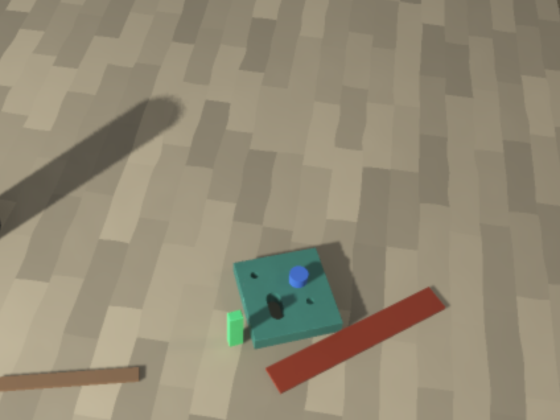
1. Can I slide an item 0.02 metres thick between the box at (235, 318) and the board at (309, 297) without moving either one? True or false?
False
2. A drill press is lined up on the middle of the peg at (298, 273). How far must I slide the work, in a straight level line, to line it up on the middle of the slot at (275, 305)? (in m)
Approximately 0.04 metres
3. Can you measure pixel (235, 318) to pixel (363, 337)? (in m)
Approximately 0.14 metres
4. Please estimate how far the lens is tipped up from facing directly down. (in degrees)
Approximately 39 degrees
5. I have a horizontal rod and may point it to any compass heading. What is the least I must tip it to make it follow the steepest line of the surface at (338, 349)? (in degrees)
Approximately 0 degrees
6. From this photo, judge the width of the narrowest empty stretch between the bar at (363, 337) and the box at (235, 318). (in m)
Approximately 0.04 metres
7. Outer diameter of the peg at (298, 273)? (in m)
Approximately 0.02 metres
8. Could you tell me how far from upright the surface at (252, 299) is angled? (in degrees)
Approximately 89 degrees
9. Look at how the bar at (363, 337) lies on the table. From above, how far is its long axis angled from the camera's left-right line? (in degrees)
Approximately 30 degrees
